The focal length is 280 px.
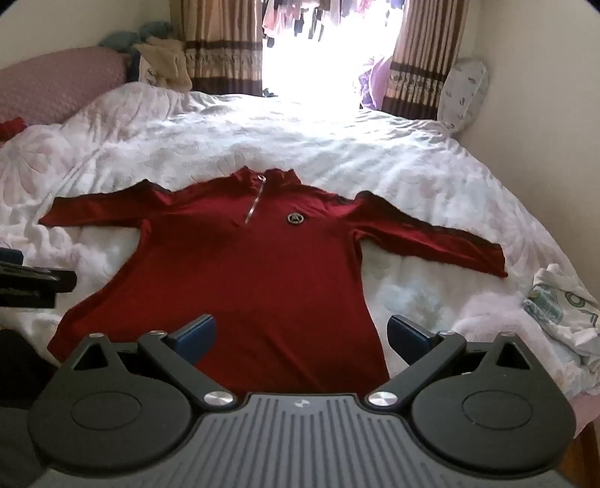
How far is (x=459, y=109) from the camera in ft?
5.366

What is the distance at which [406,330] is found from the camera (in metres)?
0.111

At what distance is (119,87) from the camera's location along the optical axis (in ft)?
2.773

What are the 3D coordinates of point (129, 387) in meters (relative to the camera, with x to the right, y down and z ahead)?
(-0.042, 0.033, 0.055)

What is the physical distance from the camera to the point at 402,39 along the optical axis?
1.533 m

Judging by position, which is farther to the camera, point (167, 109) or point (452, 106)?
point (452, 106)

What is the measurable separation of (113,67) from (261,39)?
115.3 cm

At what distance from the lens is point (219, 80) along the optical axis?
5.479 feet

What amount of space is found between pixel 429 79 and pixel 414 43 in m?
0.302

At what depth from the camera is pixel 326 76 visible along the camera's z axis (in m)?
2.376

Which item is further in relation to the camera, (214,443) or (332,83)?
(332,83)

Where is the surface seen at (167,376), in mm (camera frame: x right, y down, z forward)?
(-37, 34, 67)

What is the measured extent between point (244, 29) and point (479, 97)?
5.630ft

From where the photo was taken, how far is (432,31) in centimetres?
142.0

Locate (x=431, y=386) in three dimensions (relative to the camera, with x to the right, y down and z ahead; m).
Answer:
(0.032, 0.033, 0.059)

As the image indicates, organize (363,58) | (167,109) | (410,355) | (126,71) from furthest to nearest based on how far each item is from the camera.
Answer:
(363,58)
(126,71)
(167,109)
(410,355)

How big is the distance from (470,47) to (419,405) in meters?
2.498

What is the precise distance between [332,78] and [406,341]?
9.434ft

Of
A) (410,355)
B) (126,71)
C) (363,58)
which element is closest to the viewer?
(410,355)

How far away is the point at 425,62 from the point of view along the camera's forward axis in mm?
1600

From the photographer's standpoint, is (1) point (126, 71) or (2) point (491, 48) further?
(2) point (491, 48)

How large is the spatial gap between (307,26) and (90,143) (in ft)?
8.435

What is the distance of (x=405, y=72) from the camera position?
1.686m
